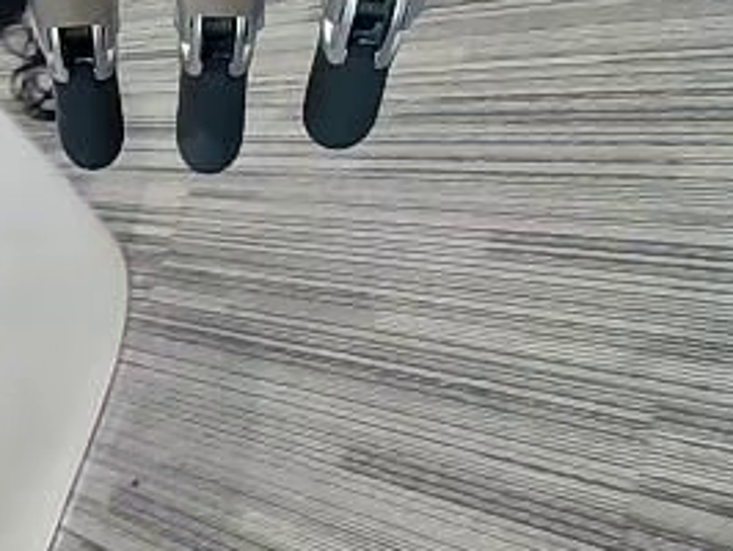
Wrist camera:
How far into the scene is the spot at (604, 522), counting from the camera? 23.1in.
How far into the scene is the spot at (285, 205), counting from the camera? 30.8in.
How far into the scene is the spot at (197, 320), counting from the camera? 30.3in.
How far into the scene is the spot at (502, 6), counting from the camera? 30.3in.
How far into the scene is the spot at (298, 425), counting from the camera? 27.2in.
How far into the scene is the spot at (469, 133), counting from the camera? 29.0in.
